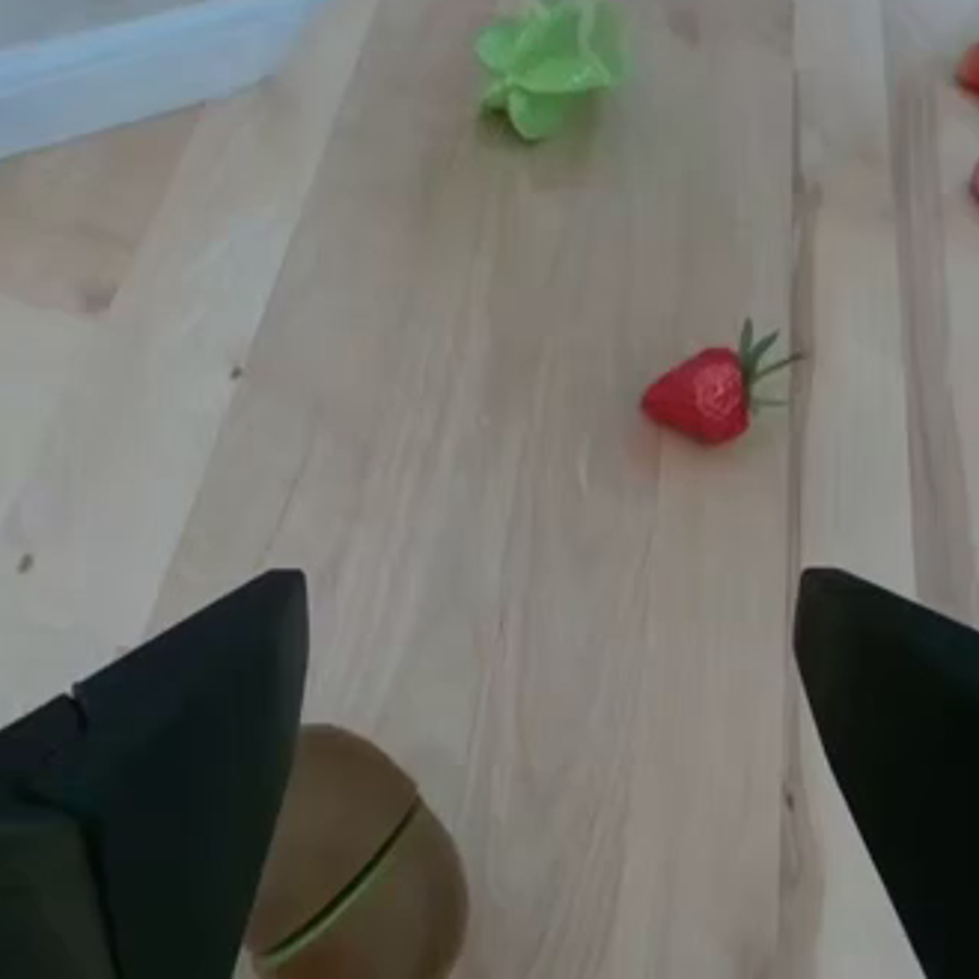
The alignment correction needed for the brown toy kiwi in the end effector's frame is three centimetres to the left and eleven centimetres down.
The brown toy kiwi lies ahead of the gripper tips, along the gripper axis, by six centimetres.
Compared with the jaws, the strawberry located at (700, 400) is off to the right.
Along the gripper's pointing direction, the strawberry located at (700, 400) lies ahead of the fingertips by twenty centimetres.
